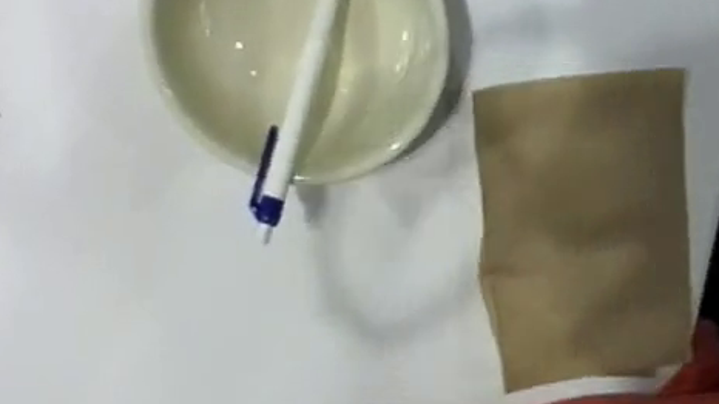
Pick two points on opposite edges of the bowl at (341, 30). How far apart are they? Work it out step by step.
Real size ≈ 13.4 cm
Endpoints: (148, 30), (448, 30)
Apparent size = 448 - 148 = 300 px
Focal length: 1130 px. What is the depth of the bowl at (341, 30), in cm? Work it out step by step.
Distance = focal length × real size / apparent size = 1130 × 13.4 / 300 = 50.5 cm
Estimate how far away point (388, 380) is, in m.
0.638
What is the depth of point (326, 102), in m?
0.549
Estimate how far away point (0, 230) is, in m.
0.588
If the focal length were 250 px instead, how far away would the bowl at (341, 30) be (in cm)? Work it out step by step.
Distance = focal length × real size / apparent size = 250 × 13.4 / 300 = 11.2 cm
